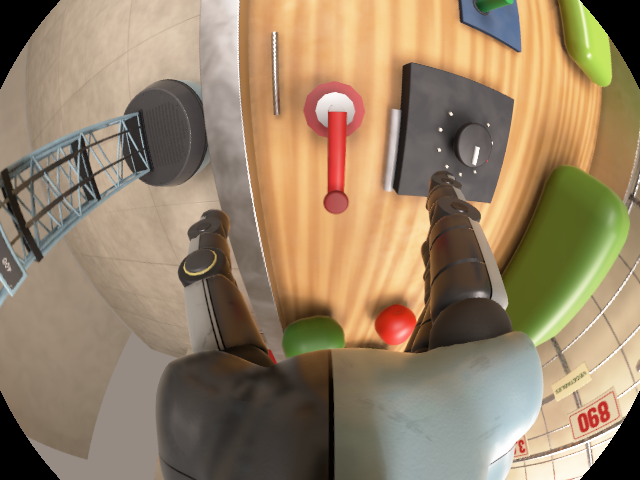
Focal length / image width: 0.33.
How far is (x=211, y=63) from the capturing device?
18.7 centimetres

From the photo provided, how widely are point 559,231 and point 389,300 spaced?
44.9 cm

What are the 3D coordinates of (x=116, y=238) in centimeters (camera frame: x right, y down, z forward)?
(-211.9, -1.6, 150.0)

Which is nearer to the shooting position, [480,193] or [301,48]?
[301,48]

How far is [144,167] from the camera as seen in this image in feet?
2.65

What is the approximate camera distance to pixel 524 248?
0.35 metres

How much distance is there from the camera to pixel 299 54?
216 millimetres

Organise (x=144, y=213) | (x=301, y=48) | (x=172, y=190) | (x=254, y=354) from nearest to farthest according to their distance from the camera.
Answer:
(x=254, y=354), (x=301, y=48), (x=172, y=190), (x=144, y=213)

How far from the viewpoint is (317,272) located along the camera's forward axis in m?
0.45

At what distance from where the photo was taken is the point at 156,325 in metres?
2.52

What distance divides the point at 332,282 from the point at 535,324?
1.687ft

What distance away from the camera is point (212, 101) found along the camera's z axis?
0.722ft

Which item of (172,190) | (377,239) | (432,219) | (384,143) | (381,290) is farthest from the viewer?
(172,190)

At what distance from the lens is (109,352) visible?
7.252 feet

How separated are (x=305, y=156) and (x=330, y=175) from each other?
0.415 feet

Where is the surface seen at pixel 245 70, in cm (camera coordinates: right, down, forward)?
(-10.2, -23.3, 21.5)

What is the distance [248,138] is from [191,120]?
0.78 meters

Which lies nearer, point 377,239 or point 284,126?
point 284,126

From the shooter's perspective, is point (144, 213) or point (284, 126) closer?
point (284, 126)

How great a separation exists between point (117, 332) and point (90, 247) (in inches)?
88.41

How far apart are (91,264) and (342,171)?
373.4cm

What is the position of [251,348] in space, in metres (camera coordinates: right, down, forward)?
(-0.025, 0.039, 0.068)

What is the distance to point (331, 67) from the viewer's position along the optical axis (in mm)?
228
